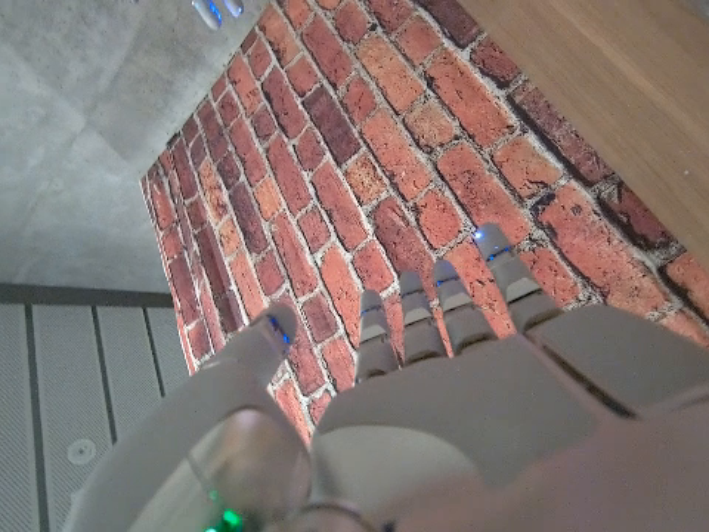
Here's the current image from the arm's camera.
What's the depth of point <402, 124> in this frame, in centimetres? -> Maybe 57.9 centimetres.
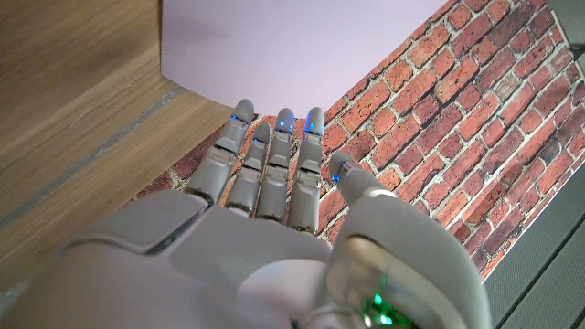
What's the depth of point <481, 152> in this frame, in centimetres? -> Maybe 65.7 centimetres.
